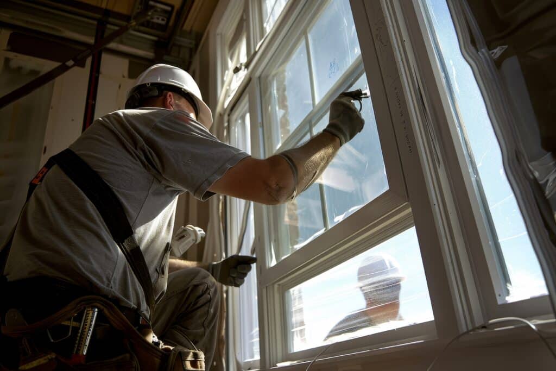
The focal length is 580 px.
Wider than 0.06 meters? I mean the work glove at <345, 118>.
yes

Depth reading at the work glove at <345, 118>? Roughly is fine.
1.9 meters

